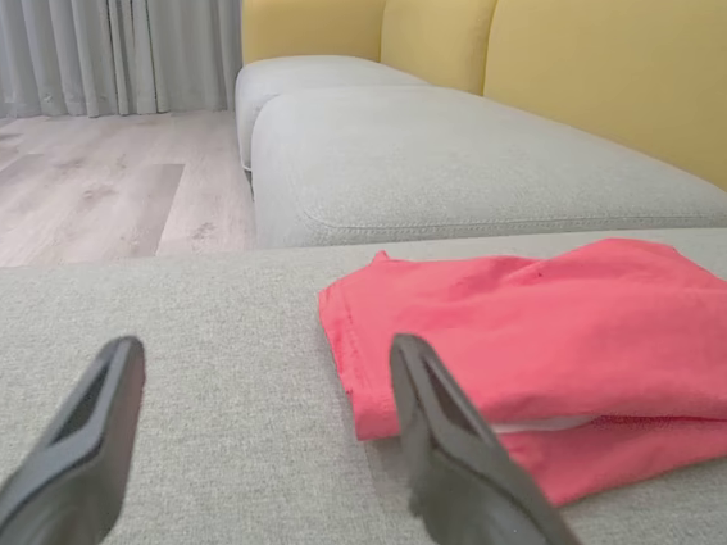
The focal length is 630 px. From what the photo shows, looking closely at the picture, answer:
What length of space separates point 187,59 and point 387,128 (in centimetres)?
294.5

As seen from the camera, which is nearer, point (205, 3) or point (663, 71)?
point (663, 71)

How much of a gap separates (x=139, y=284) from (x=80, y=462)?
1.194 feet

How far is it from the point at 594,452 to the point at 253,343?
0.172 m

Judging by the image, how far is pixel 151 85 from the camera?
3554 mm

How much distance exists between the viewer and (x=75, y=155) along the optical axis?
2509mm

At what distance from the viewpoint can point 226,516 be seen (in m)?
0.225

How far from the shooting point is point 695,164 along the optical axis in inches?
37.59

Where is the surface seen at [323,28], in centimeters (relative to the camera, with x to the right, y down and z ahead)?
(-17.9, -105.8, 277.1)

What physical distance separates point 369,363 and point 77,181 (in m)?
2.153

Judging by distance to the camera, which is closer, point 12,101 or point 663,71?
point 663,71

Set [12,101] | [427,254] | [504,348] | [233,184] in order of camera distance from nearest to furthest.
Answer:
1. [504,348]
2. [427,254]
3. [233,184]
4. [12,101]

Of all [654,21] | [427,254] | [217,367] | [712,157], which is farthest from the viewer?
[654,21]

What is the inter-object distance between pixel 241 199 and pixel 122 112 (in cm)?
203.8

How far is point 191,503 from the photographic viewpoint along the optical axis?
0.228 metres

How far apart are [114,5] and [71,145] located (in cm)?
113.5

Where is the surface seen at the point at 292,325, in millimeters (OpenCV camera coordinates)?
(-41, 30, 356)

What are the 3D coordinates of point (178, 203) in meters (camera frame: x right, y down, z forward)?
(-0.573, -0.218, 1.897)

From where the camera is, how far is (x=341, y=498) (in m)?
0.236

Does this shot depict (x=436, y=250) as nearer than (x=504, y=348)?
No

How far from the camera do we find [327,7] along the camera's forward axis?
8.996 feet

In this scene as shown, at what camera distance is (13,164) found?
2.365m

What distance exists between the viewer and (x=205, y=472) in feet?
0.796
